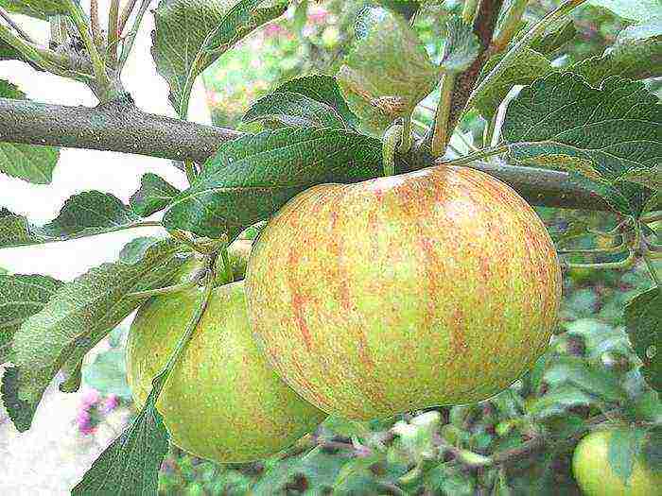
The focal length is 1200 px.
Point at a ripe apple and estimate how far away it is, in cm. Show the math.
Position in the image: (402, 291)
Edges: (249, 308), (558, 274)
Span in the image = √((558 - 249)² + (308 - 274)²) = 311 px
Actual span ≈ 8.0 cm
Distance from the camera = focal length · actual span / span in the image = 1200 · 8.0 / 311 = 30.9 cm
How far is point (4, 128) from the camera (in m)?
0.330
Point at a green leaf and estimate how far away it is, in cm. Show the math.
Position in the image: (270, 177)
Edges: (164, 216), (374, 139)
Span in the image = √((374 - 164)² + (216 - 139)²) = 224 px
Actual span ≈ 5.9 cm
Distance from the camera = focal length · actual span / span in the image = 1200 · 5.9 / 224 = 31.6 cm
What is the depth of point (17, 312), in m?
0.370
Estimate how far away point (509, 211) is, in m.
0.313
